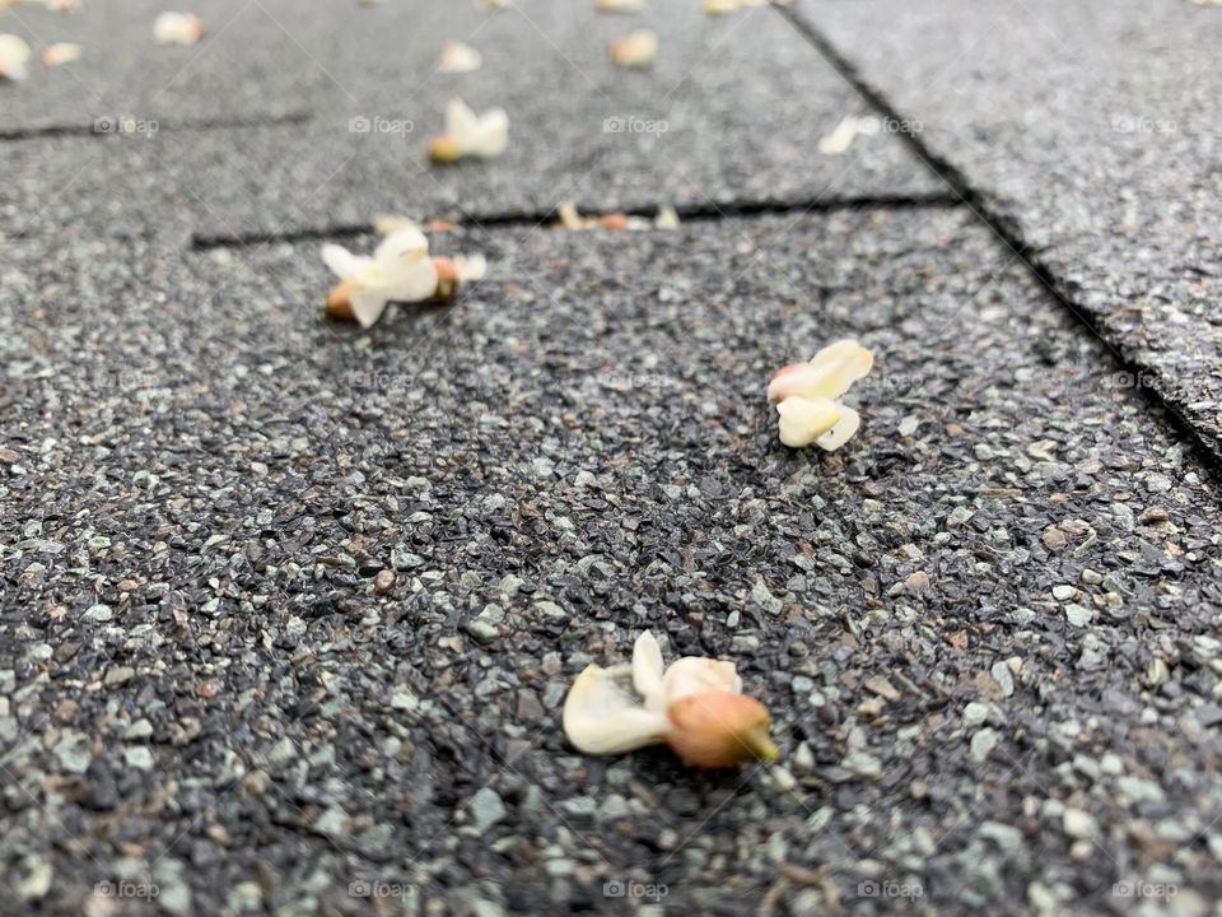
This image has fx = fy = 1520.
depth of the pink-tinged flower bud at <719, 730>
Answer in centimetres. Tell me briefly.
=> Close to 11.7 cm.
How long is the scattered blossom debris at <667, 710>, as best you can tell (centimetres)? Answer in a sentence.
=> My estimate is 1.6 cm.
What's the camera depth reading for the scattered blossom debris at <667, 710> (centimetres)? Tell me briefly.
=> About 12.0 cm.
